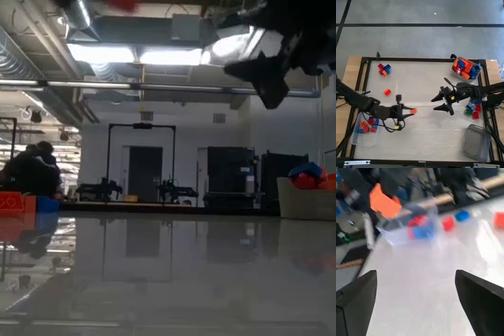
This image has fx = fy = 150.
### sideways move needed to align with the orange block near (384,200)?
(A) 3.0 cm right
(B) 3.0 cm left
B

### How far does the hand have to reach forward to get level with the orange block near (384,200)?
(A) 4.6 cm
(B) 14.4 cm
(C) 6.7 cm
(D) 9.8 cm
D

